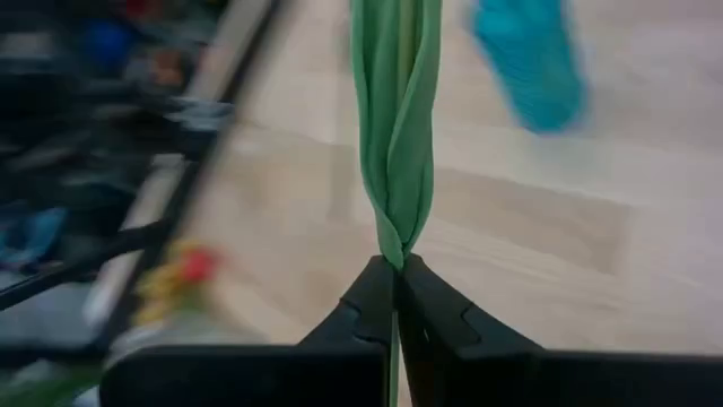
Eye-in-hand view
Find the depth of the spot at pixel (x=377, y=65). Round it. 9 cm
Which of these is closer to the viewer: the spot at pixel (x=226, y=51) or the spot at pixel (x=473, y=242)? The spot at pixel (x=473, y=242)
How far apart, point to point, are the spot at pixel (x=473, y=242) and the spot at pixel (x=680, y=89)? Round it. 18 cm
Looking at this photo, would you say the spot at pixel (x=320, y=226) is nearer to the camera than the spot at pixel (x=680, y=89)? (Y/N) N
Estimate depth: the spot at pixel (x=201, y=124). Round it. 59 cm
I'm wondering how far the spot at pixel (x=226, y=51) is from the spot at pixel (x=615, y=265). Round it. 70 cm
